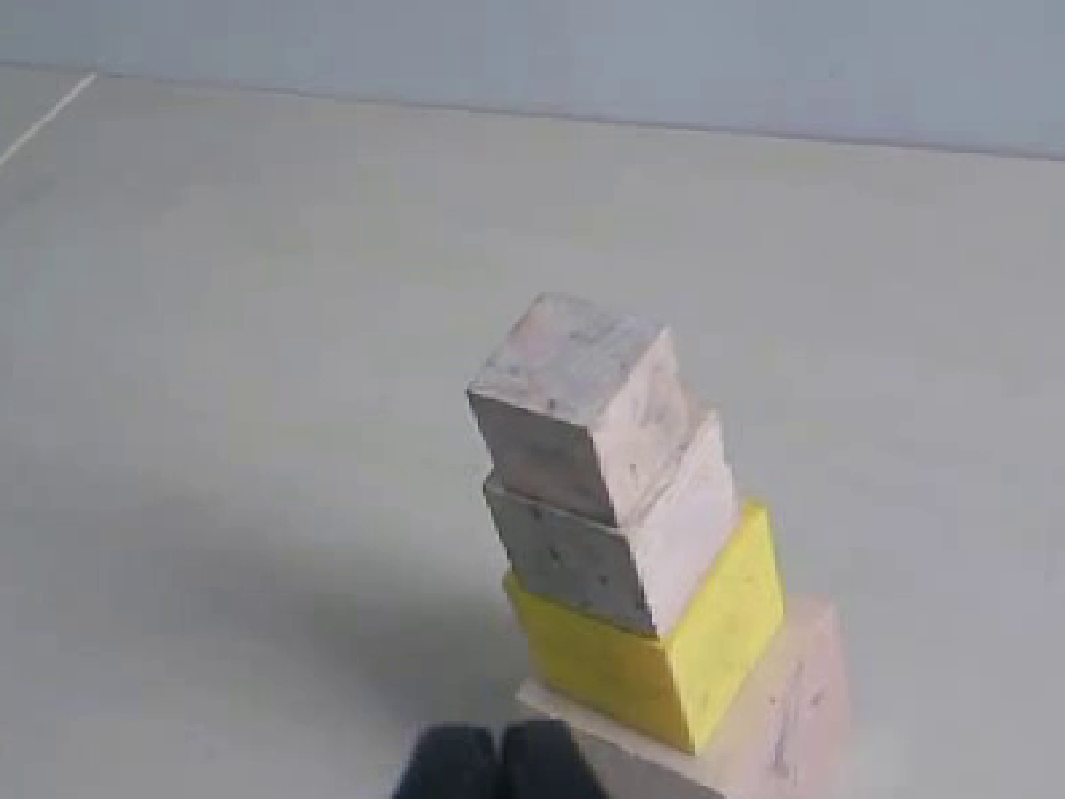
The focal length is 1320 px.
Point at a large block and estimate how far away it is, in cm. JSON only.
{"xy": [583, 411], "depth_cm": 31.7}
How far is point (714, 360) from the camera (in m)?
0.64
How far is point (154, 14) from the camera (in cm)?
93.4
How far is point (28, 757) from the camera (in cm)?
59.9
